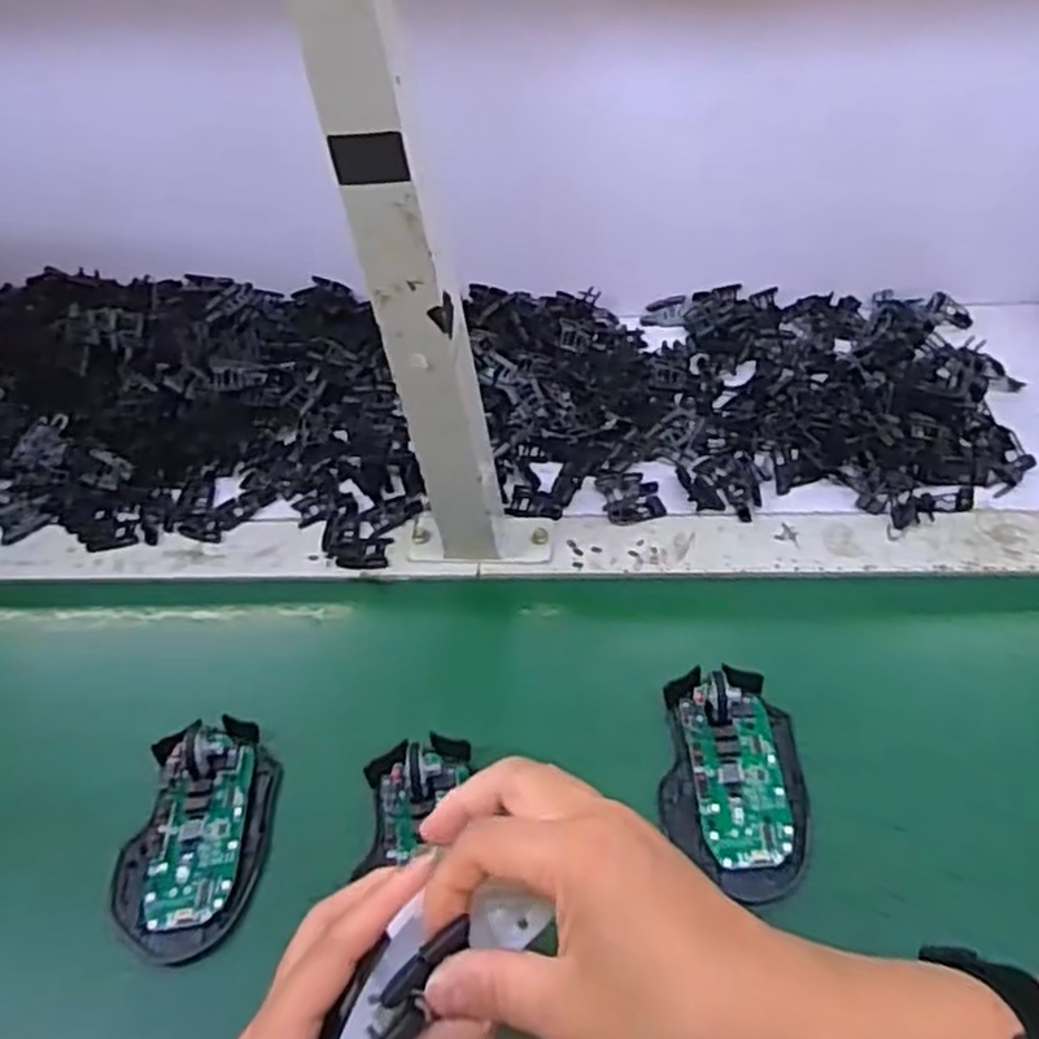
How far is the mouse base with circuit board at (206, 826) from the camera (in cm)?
43.8
